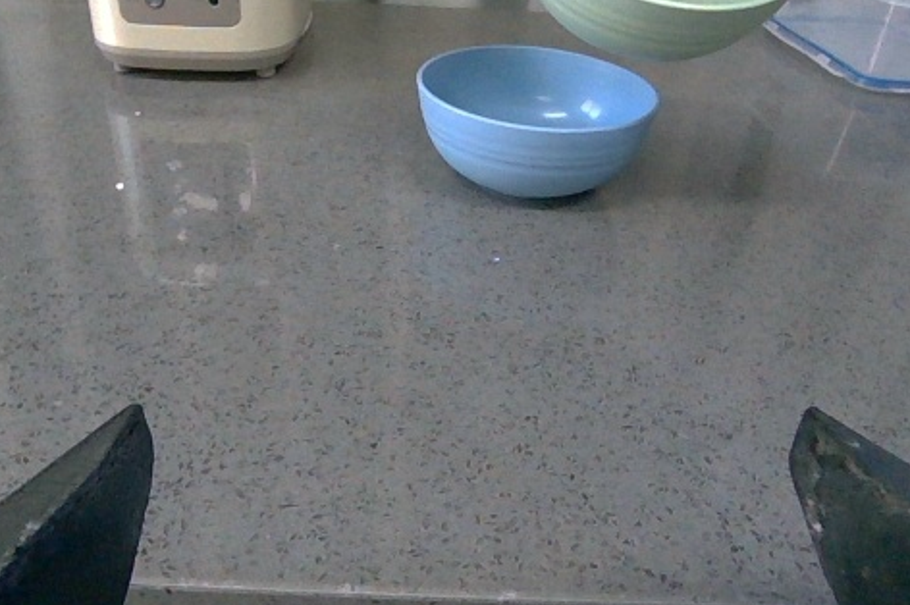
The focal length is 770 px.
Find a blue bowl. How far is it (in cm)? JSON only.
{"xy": [575, 99], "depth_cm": 47.7}
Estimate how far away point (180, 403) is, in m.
0.282
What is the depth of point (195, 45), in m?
0.546
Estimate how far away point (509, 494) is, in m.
0.252
